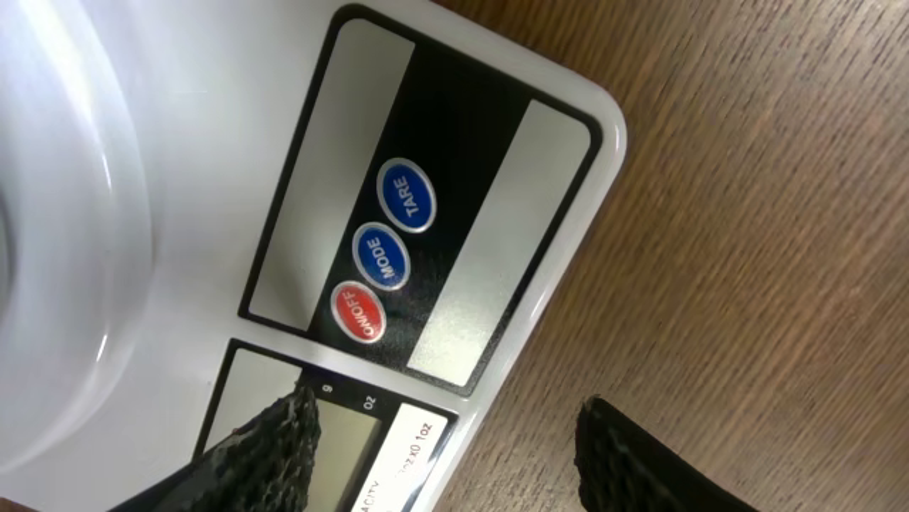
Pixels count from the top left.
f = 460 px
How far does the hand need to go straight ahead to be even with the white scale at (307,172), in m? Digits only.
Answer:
0.019
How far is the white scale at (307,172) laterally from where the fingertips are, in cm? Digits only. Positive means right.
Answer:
-2.8
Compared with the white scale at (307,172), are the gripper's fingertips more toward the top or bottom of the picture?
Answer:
bottom
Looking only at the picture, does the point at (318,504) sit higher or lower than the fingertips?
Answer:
lower
